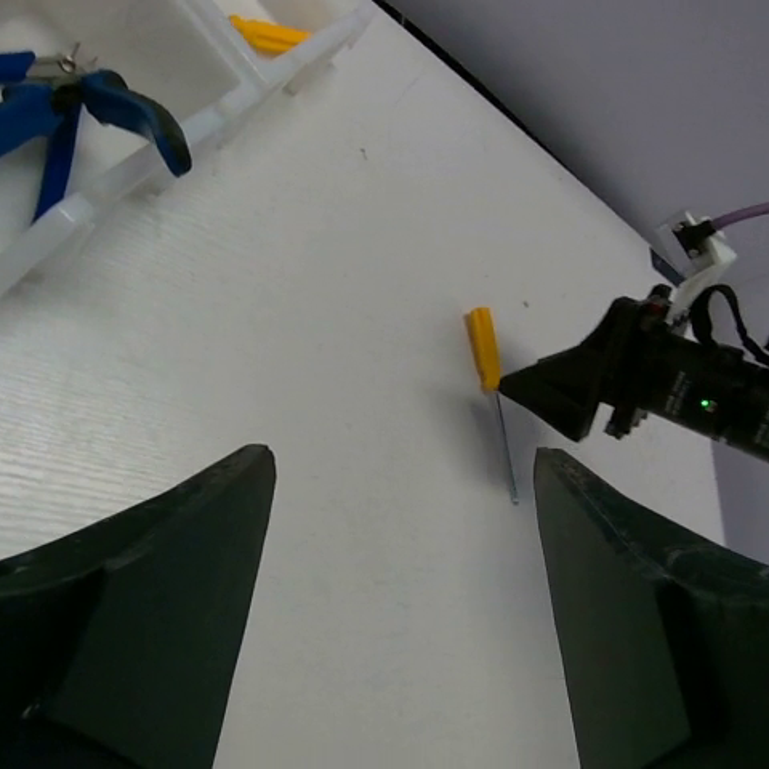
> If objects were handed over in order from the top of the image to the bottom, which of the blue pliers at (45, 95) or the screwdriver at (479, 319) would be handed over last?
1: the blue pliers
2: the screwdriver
2
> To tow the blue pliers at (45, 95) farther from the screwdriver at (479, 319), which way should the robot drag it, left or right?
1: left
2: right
1
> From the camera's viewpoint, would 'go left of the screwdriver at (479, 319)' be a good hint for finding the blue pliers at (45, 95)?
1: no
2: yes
2
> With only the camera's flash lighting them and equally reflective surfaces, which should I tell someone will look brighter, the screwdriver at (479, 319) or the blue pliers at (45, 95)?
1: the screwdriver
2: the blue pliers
2
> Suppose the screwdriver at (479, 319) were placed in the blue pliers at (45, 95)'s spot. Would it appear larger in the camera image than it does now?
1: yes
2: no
1
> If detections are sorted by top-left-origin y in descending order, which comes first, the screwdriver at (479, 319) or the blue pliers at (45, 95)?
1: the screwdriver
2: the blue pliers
1
